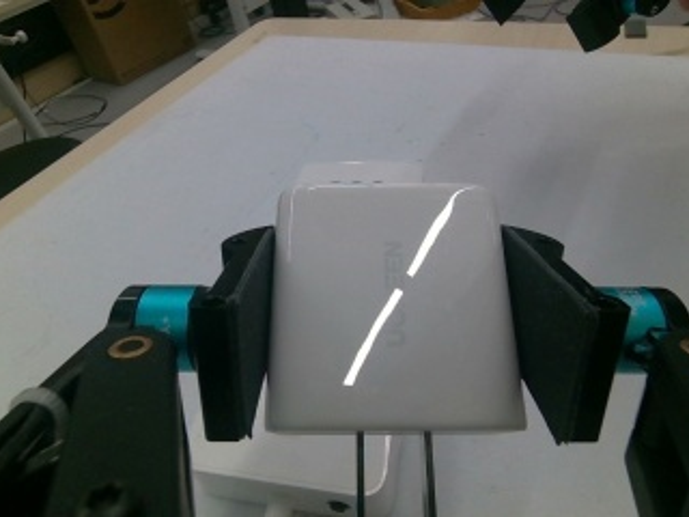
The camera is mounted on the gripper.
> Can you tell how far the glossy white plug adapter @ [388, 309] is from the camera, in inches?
Around 3.1 inches.
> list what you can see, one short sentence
A white plug adapter, two black gripper fingers with teal parts, another white item under the adapter, a white tabletop with a wood-coloured edge, and a cardboard box and cables in the background.
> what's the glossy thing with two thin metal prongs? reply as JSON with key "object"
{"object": "power adapter"}
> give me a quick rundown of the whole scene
A gripper with black fingers is holding a shiny white plug adapter over a white table, with its two prongs pointing toward the bottom of the image. Another white item sits on the table below it. Behind the table there's a cardboard box and some cables on the floor, and parts of other black equipment show at the top right.
